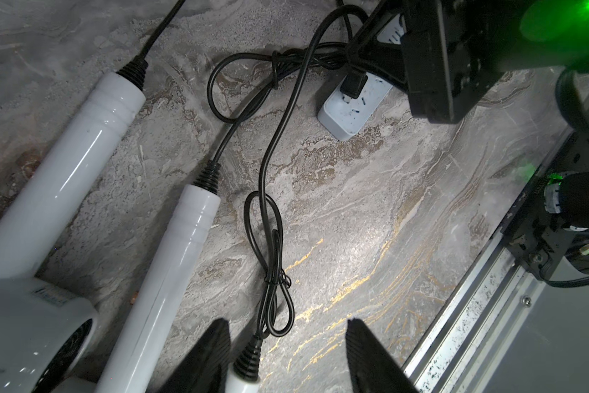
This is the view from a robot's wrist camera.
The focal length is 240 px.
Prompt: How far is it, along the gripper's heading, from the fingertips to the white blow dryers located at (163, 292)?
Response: Along the gripper's pointing direction, the white blow dryers located at (163, 292) lie ahead of the fingertips by 7.4 cm.

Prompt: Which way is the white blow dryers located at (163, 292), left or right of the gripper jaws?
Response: To center on the white blow dryers located at (163, 292), the arm must translate left.

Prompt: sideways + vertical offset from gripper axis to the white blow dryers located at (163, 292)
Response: To line the gripper up with the white blow dryers located at (163, 292) in its own frame, it should move 9.8 cm left and 5.8 cm down.

